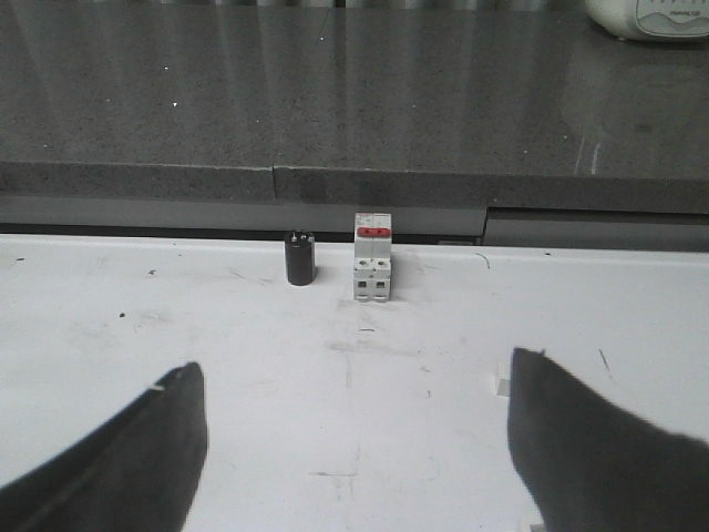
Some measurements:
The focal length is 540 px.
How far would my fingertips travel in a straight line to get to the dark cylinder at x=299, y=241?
42.2 centimeters
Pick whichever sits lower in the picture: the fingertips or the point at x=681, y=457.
the point at x=681, y=457
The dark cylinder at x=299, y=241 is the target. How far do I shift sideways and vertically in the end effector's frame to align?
left by 5.6 centimeters, down by 10.5 centimeters
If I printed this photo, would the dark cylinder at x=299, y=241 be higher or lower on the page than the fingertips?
higher
